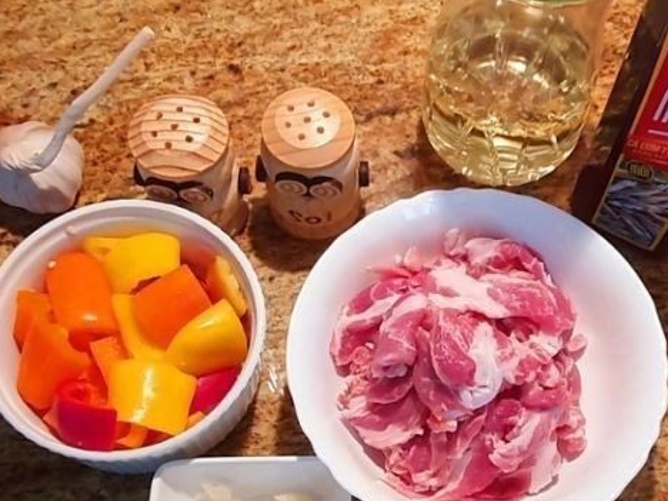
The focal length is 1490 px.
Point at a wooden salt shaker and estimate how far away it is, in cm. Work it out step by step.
Position in the image: (311, 163)
Edge pixels: (301, 89), (321, 239)
Apparent span = √((321 - 301)² + (239 - 89)²) = 151 px
Actual span ≈ 7.2 cm
Distance = focal length × actual span / apparent span = 1490 × 7.2 / 151 = 71.0 cm
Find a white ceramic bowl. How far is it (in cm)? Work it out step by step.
Position in the image: (601, 368)
Edge pixels: (299, 297), (664, 414)
Apparent span = √((664 - 299)² + (414 - 297)²) = 383 px
Actual span ≈ 17.9 cm
Distance = focal length × actual span / apparent span = 1490 × 17.9 / 383 = 69.6 cm
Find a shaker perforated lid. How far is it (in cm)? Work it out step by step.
Position in the image: (177, 136)
Edge pixels: (127, 143), (229, 129)
Apparent span = √((229 - 127)² + (143 - 129)²) = 103 px
Actual span ≈ 4.9 cm
Distance = focal length × actual span / apparent span = 1490 × 4.9 / 103 = 70.9 cm
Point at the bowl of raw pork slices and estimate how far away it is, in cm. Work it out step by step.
Position in the image: (478, 368)
Edge pixels: (299, 297), (655, 437)
Apparent span = √((655 - 299)² + (437 - 297)²) = 383 px
Actual span ≈ 17.6 cm
Distance = focal length × actual span / apparent span = 1490 × 17.6 / 383 = 68.5 cm
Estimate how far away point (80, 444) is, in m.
0.681
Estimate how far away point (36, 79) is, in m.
0.810
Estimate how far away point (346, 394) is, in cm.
68.9
